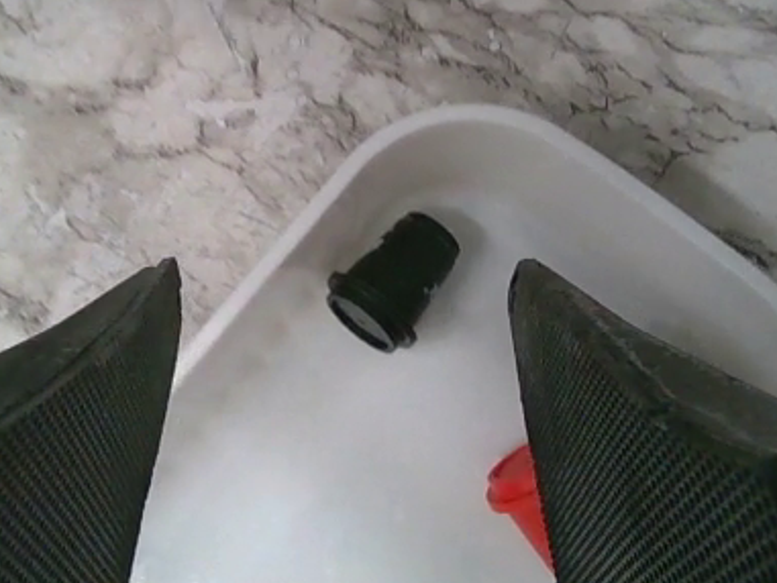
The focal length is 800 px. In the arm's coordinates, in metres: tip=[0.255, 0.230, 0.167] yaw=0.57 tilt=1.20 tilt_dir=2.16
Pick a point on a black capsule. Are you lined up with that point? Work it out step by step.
Black capsule: pixel (394, 282)
Where the gripper would land if lowered vertically: (369, 368)
Gap right in the picture ≈ 0.010 m
Gap up in the picture ≈ 0.025 m
Picture right, in the arm's axes = (cos(yaw), sin(yaw)) = (cos(0.57), sin(0.57)) = (0.842, 0.540)
Picture up, in the arm's axes = (-sin(yaw), cos(yaw)) = (-0.540, 0.842)
Move = gap right × picture right + gap up × picture up = 0.010 × (0.842, 0.540) + 0.025 × (-0.540, 0.842) = (-0.005, 0.026) m
New position = tip + move = (0.255, 0.230) + (-0.005, 0.026) = (0.250, 0.256) m
Distance to move = √((-0.005)² + 0.026²) = 0.026 m
Lined up (within 0.02 m)? 0.026 ≥ 0.02, so no
